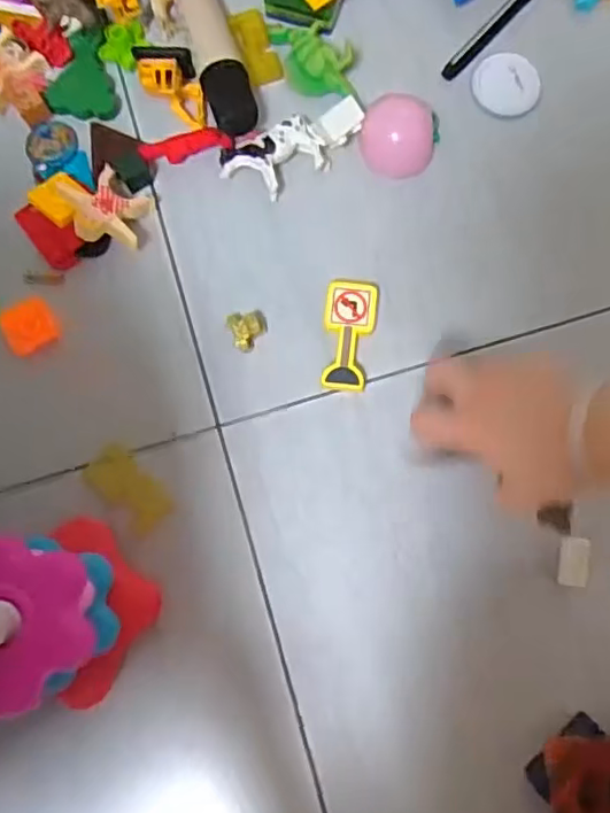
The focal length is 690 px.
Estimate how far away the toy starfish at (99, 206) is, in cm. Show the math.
Edges: (60, 195), (152, 196)
Actual size ≈ 6.7 cm
Apparent size = √((152 − 60)² + (196 − 195)²) = 92 px
Depth = focal length × actual size ÷ apparent size = 690 × 6.7 ÷ 92 = 50.2 cm
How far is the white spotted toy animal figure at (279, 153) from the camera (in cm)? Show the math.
Edges: (219, 176), (314, 124)
Actual size ≈ 8.1 cm
Apparent size = √((314 − 219)² + (176 − 124)²) = 108 px
Depth = focal length × actual size ÷ apparent size = 690 × 8.1 ÷ 108 = 51.8 cm
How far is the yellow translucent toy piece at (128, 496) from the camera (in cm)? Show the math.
Edges: (97, 455), (163, 521)
Actual size ≈ 6.5 cm
Apparent size = √((163 − 97)² + (521 − 455)²) = 93 px
Depth = focal length × actual size ÷ apparent size = 690 × 6.5 ÷ 93 = 48.2 cm
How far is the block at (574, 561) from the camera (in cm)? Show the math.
Edges: (575, 536), (570, 587)
Actual size ≈ 3.5 cm
Apparent size = √((575 − 570)² + (587 − 536)²) = 51 px
Depth = focal length × actual size ÷ apparent size = 690 × 3.5 ÷ 51 = 47.4 cm
